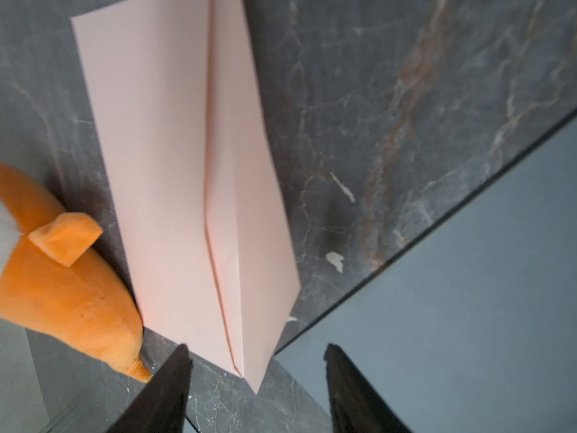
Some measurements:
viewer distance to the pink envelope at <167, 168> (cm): 13.9
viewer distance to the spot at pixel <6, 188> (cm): 14.9
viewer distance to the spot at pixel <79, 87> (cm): 14.8
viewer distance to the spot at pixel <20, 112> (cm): 18.2
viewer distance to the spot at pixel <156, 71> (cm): 12.2
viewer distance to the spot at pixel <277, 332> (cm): 14.8
